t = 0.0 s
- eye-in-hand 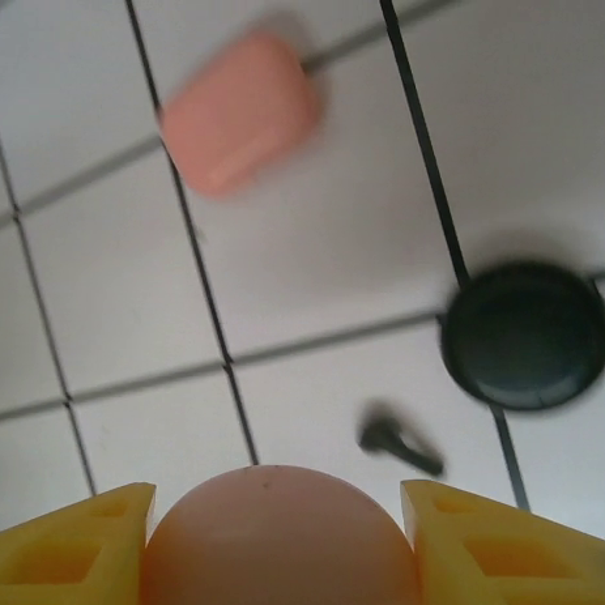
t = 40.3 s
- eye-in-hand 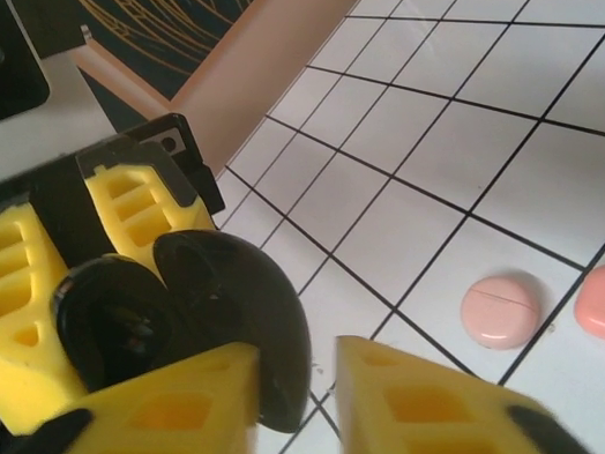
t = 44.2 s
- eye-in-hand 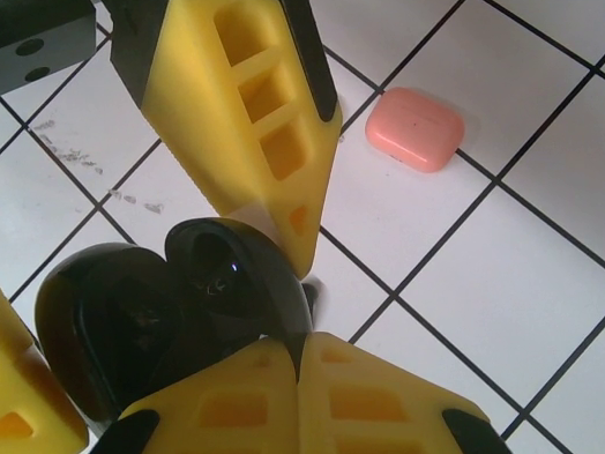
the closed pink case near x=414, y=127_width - 59 millimetres
